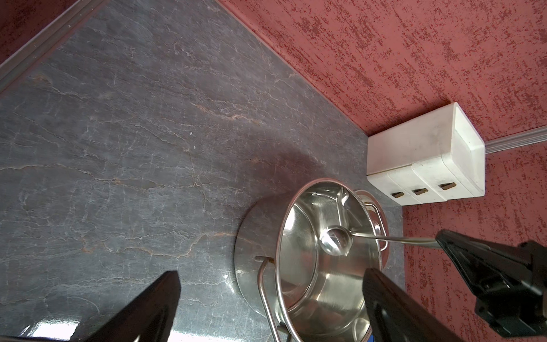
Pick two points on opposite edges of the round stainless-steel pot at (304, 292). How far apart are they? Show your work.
True span ≈ 29.5 cm
Edges: (234, 260), (381, 260)
Span in pixels = 381 - 234 = 147 px
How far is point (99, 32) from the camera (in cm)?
35.3
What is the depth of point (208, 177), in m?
0.40
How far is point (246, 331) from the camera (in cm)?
37.5
